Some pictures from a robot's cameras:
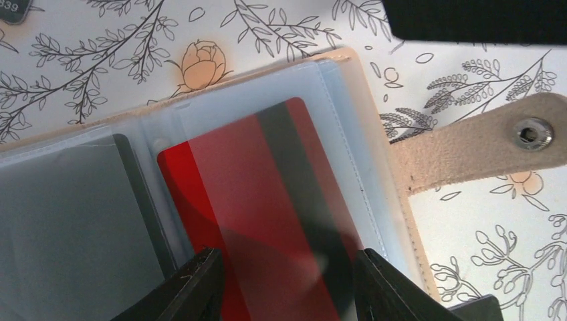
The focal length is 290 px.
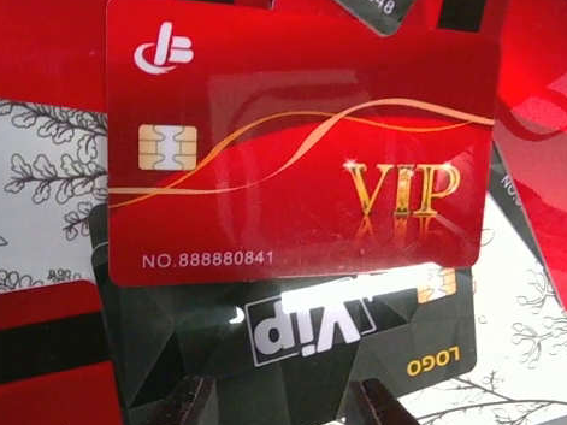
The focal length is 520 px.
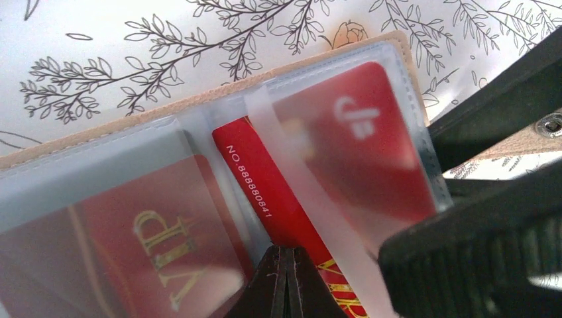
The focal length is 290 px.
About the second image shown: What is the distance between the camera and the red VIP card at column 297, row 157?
10.8 cm.
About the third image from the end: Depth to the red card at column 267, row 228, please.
9.7 cm.
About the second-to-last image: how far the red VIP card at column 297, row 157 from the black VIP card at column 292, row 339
4.0 cm.
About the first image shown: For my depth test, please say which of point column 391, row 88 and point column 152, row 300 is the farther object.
Point column 391, row 88.
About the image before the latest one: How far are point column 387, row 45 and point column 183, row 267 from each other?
6.3 cm.
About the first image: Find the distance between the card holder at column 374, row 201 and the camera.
11.1 cm.
